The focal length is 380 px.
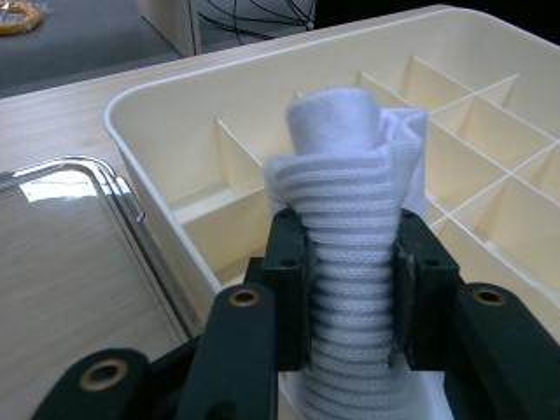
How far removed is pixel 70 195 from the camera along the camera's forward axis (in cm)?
24.4

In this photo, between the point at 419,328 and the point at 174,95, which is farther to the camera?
the point at 174,95

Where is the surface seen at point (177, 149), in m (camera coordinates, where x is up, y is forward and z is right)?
(0.034, 0.218, -0.057)

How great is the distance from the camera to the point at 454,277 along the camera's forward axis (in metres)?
0.070

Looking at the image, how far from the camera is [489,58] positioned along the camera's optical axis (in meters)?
0.284

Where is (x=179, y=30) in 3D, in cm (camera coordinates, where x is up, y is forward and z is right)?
(85.8, 185.8, -47.6)

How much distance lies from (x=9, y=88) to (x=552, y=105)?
1.931 m

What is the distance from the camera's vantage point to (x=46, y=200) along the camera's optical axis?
9.48 inches

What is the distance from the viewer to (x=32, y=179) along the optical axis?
25.2cm

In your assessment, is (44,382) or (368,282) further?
(44,382)

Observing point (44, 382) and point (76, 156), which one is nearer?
point (44, 382)

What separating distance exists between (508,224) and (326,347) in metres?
0.176

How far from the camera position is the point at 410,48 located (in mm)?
276

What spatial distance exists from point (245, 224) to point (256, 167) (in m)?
0.031

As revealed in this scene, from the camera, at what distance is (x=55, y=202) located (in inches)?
9.46

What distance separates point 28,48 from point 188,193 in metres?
2.092

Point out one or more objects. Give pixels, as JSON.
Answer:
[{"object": "rolled white ribbed cloth", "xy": [354, 217]}]

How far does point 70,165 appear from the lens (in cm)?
26.1
